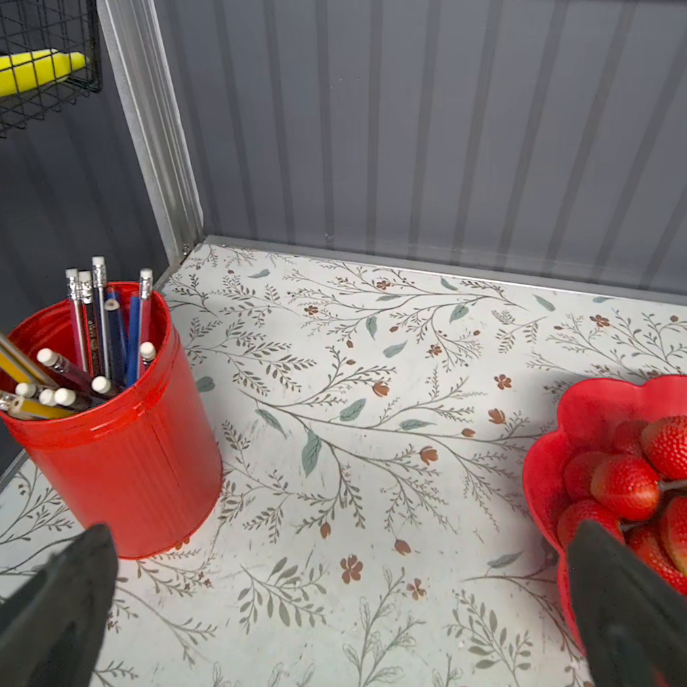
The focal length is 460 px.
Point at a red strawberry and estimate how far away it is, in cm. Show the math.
Pixel: (627, 483)
Opposite edges: (614, 512), (641, 458)
Span in pixels = sqrt((641 - 614)^2 + (512 - 458)^2) = 60 px
Actual span ≈ 3.4 cm
Depth = focal length * actual span / span in pixels = 460 * 3.4 / 60 = 26.1 cm
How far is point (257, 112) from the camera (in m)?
0.55
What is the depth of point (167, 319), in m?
0.28
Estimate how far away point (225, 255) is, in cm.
59.2
